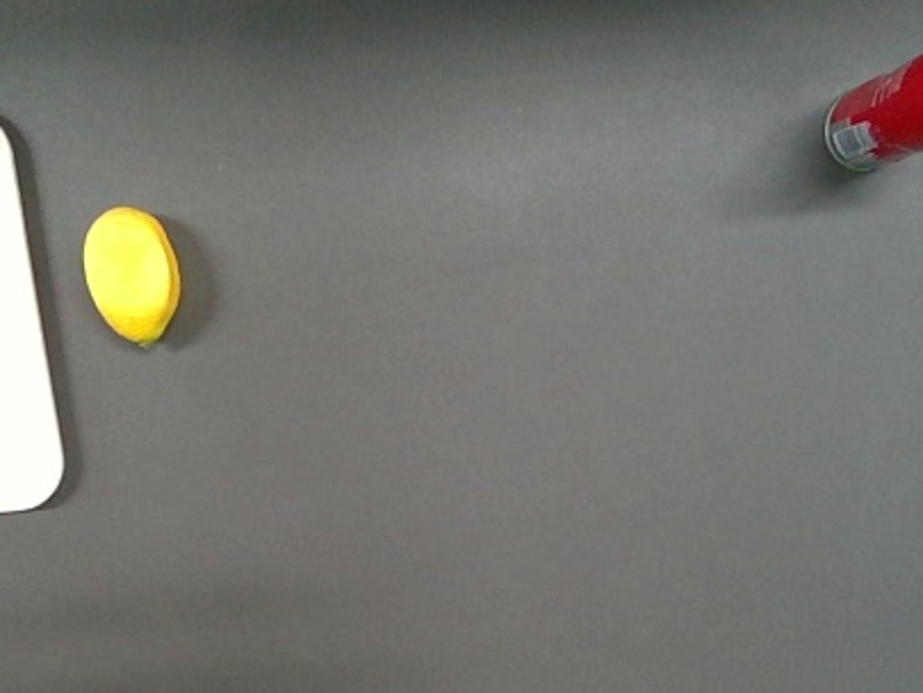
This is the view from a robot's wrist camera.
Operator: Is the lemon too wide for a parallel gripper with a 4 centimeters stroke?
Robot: Yes.
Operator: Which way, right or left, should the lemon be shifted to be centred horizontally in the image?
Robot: right
